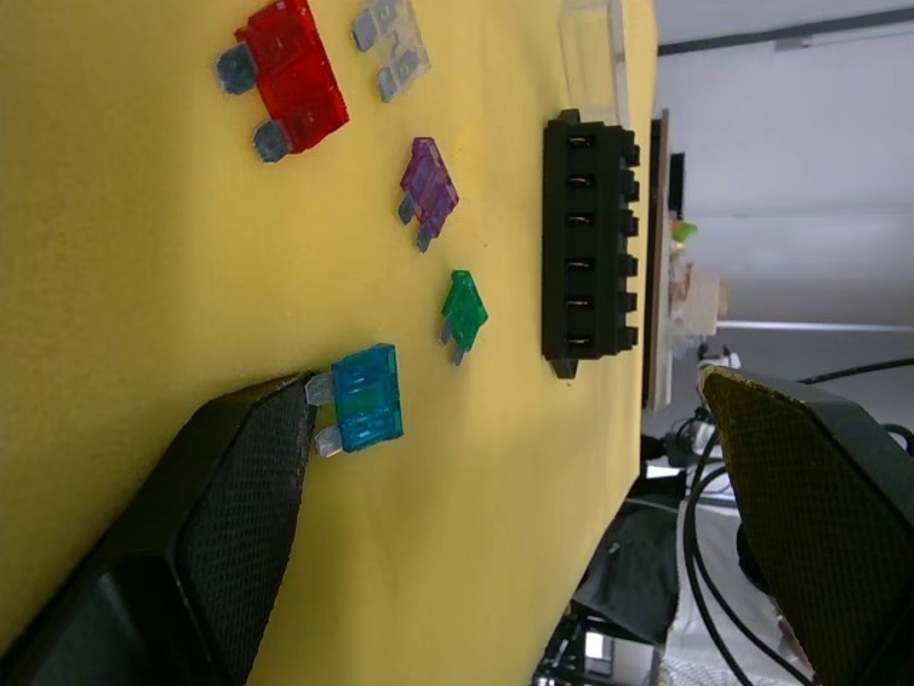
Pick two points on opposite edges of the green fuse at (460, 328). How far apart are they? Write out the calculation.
Actual span ≈ 2.2 cm
Endpoints: (453, 359), (473, 281)
Apparent span = √((473 - 453)² + (359 - 281)²) = 81 px
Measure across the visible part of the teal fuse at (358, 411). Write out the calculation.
Actual span ≈ 1.7 cm
Endpoints: (347, 356), (365, 446)
Apparent span = √((365 - 347)² + (446 - 356)²) = 92 px
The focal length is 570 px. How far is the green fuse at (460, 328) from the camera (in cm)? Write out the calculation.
Depth = focal length · actual span / apparent span = 570 · 2.2 / 81 = 15.5 cm
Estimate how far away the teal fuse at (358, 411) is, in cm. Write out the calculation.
Depth = focal length · actual span / apparent span = 570 · 1.7 / 92 = 10.5 cm
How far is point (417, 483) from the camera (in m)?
0.14
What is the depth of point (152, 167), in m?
0.07
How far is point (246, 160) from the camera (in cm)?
8.4
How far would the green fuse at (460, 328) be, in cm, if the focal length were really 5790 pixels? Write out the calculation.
Depth = focal length · actual span / apparent span = 5790 · 2.2 / 81 = 157.3 cm
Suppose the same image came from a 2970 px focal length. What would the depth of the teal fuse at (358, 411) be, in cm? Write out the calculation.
Depth = focal length · actual span / apparent span = 2970 · 1.7 / 92 = 54.9 cm
